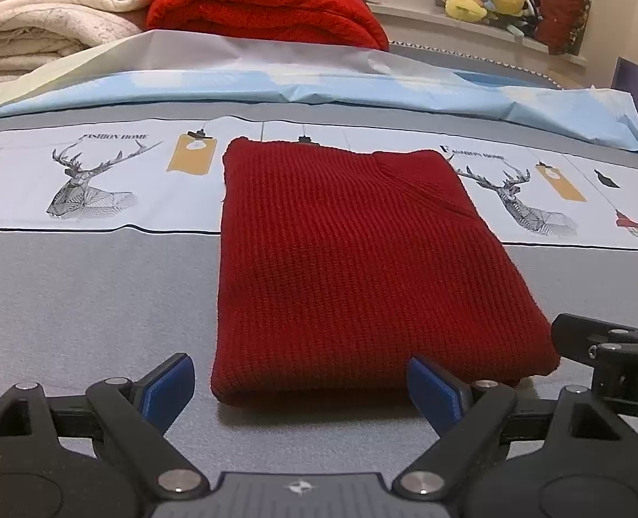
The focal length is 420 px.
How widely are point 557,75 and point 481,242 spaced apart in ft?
5.13

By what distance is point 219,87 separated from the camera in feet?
2.52

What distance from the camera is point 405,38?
133.1 cm

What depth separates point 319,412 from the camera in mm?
291

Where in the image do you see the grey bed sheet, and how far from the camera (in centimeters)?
[9,311], 31.9 centimeters

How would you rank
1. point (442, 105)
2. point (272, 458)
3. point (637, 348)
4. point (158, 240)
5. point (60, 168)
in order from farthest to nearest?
point (442, 105), point (60, 168), point (158, 240), point (272, 458), point (637, 348)

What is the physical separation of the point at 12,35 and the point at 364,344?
112.7cm

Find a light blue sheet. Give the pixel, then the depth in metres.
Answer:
[314,90], 0.794 metres

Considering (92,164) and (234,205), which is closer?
(234,205)

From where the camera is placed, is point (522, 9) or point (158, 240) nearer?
point (158, 240)

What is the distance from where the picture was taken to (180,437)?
0.26 metres

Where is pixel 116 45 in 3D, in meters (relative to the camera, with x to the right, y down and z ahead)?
(-0.434, -0.464, 0.736)

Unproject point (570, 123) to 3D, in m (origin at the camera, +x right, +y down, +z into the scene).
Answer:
(0.638, -0.342, 0.873)

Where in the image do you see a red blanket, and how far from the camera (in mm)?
[271,10], 797 mm

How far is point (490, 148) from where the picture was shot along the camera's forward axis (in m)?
0.71

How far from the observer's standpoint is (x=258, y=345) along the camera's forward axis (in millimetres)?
263

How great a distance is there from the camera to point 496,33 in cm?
131.4

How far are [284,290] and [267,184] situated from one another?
121 mm

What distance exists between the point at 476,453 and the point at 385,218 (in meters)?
0.28

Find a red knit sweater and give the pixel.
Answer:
(360, 268)

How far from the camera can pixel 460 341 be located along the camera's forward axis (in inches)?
10.48
